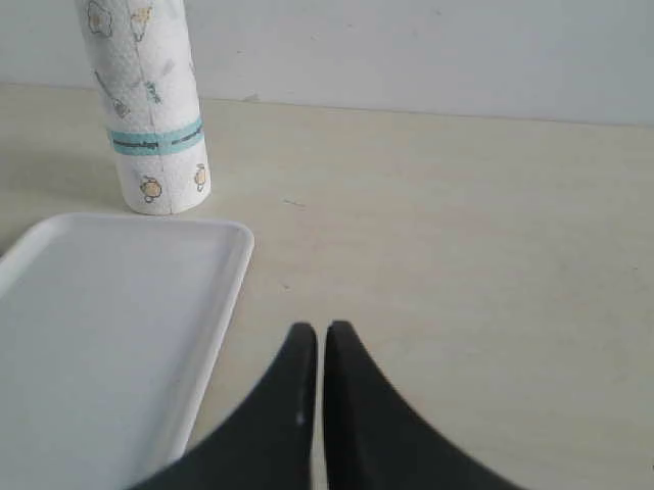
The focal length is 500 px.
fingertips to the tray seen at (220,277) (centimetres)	29.0
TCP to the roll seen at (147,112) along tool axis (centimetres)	32.1
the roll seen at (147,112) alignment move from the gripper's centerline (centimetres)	14.2 left / 1.2 up
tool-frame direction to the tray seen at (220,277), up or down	down
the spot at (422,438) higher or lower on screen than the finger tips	lower
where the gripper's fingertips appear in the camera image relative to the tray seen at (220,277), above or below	below
